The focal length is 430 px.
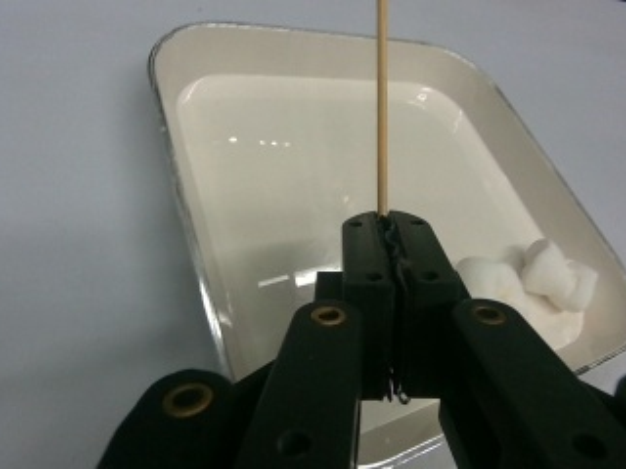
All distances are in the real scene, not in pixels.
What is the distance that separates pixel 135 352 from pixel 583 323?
152 millimetres

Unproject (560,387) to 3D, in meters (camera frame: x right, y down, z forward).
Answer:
(0.031, 0.019, 0.051)

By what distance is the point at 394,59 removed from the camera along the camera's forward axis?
0.19 meters

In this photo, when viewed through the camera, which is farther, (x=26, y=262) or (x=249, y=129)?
(x=249, y=129)

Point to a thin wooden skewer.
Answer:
(382,108)

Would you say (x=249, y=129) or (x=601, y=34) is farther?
(x=601, y=34)

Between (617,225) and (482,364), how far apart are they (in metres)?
0.19

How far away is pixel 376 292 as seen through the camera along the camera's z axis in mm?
73

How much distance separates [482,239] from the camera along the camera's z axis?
162 mm

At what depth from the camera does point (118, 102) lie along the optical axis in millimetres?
147

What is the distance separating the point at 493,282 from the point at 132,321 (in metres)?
0.11

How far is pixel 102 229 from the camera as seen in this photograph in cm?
12.2

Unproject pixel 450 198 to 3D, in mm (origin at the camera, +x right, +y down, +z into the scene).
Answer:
(56, -15, 169)

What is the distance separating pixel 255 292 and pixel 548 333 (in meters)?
0.10

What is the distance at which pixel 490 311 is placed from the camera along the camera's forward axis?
69 mm

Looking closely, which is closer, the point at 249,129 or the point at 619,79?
the point at 249,129

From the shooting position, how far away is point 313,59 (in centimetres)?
17.6

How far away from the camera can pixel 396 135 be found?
180 mm
